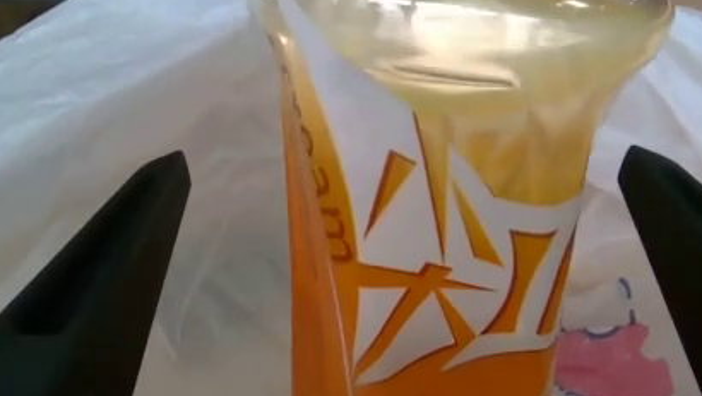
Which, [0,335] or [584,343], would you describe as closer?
[0,335]

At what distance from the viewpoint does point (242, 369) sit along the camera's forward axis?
0.572ft

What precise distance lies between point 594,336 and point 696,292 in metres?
0.129

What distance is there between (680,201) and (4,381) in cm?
11.1

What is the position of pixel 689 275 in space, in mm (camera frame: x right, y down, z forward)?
(60, 14, 97)

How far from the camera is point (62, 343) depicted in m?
0.073

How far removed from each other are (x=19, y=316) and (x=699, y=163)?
0.668 feet

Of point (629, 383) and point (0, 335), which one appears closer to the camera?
point (0, 335)

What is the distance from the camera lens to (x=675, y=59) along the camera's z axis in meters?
0.185

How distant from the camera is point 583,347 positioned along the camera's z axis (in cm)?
21.1

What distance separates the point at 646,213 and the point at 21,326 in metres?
0.112

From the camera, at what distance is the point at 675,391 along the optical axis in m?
0.199

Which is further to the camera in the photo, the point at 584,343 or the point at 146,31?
the point at 584,343

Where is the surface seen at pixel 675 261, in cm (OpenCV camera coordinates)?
(6.0, 1.2, 10.1)

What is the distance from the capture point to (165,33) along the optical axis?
8.9cm

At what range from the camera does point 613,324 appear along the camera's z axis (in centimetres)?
21.4

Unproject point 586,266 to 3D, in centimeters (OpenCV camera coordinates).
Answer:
(9.7, 2.8, 22.8)

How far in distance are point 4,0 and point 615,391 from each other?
1.297 feet

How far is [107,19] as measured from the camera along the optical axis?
0.091m

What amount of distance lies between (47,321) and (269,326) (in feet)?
0.361

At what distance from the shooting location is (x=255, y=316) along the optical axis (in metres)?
0.184
